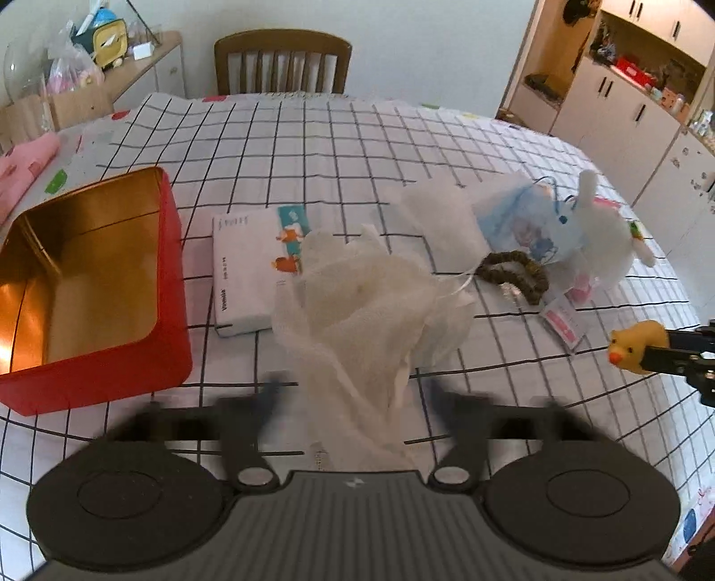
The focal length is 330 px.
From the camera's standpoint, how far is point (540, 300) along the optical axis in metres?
0.294

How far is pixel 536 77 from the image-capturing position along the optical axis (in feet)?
7.177

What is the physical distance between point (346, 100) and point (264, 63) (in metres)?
0.681

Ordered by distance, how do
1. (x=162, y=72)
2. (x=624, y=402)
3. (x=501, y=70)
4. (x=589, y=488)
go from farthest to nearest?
(x=501, y=70)
(x=162, y=72)
(x=624, y=402)
(x=589, y=488)

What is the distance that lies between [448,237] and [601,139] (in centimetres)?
243.1

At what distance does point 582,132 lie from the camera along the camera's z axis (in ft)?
6.067

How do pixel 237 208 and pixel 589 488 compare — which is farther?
pixel 237 208

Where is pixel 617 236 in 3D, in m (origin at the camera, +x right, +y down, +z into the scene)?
(0.274, -0.064, 0.264)

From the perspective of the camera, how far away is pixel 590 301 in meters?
0.309

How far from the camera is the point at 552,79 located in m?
2.076

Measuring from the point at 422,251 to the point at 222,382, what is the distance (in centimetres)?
21.0

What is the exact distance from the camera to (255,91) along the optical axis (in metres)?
0.969

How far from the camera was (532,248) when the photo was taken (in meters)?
0.317

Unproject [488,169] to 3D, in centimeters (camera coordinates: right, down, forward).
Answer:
(19.3, -18.5, 43.1)

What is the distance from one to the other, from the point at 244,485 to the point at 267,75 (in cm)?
123.3

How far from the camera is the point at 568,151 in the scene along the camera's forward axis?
0.562m

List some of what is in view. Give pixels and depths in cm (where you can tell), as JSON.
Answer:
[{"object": "white tissue pack", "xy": [250, 268], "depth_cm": 24.5}, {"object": "crumpled white gauze cloth", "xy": [371, 304]}, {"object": "open red tin", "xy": [170, 286]}]

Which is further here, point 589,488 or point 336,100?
point 336,100
